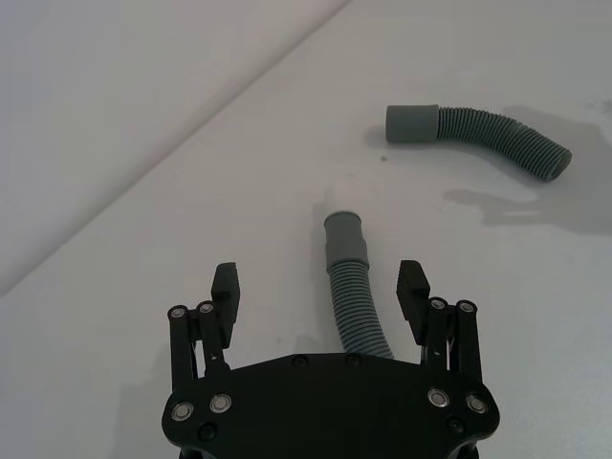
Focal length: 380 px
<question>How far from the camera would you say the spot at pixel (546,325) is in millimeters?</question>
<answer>213</answer>
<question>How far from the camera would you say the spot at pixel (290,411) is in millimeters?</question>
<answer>93</answer>
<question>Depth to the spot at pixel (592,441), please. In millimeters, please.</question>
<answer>178</answer>
